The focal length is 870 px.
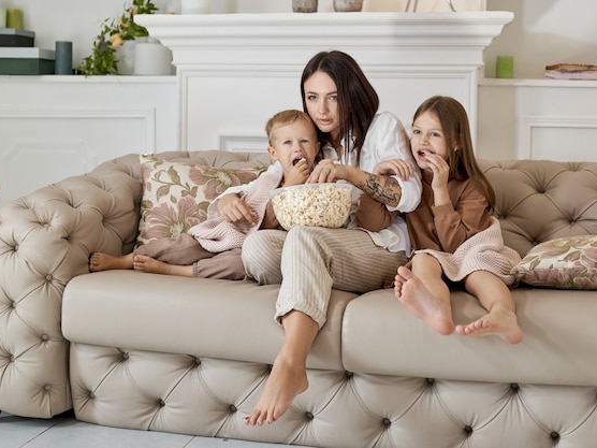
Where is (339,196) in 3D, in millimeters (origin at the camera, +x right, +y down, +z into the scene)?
(107, -72, 2238)

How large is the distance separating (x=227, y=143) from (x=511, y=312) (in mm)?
2069

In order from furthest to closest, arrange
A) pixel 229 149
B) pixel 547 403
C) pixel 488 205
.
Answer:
pixel 229 149 → pixel 488 205 → pixel 547 403

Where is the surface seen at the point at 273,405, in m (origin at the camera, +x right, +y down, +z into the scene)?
(-0.05, 0.38, 1.80)

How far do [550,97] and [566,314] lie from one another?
189 centimetres

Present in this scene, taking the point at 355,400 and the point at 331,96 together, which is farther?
the point at 331,96

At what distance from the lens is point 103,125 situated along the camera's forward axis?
3996 mm

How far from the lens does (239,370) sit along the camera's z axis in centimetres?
209

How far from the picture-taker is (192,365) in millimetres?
2146

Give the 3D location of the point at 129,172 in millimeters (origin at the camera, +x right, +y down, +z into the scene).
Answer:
(-542, -165, 2785)

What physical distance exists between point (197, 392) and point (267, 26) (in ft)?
5.99

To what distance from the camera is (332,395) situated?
203cm

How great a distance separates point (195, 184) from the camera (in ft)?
8.59

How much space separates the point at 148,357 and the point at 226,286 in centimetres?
27

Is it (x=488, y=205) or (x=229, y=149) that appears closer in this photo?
(x=488, y=205)

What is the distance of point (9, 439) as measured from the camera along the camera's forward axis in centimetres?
213

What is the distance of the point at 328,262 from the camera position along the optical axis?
2099mm

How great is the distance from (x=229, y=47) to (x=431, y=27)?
2.73 ft

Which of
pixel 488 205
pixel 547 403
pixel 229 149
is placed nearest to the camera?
pixel 547 403

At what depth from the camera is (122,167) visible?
280 cm

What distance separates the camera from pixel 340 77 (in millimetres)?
2460

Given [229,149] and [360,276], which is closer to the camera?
[360,276]

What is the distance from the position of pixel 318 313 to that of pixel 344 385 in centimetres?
21
